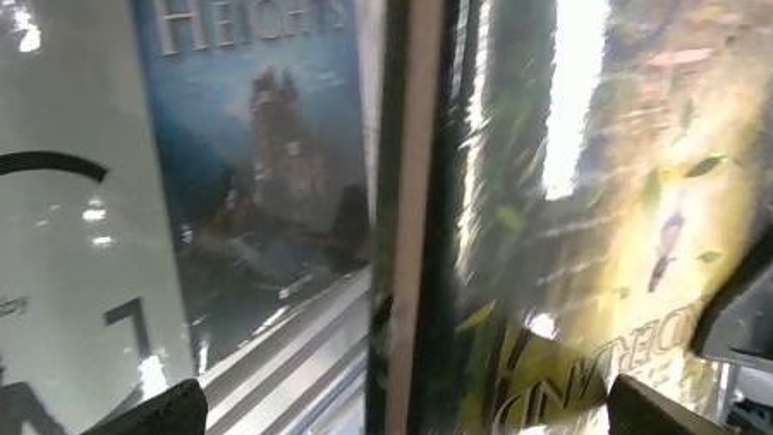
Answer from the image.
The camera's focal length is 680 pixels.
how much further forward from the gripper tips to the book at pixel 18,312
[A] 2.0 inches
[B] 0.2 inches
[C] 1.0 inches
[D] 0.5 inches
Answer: A
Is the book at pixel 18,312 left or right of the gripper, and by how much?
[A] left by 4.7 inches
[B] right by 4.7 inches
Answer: A
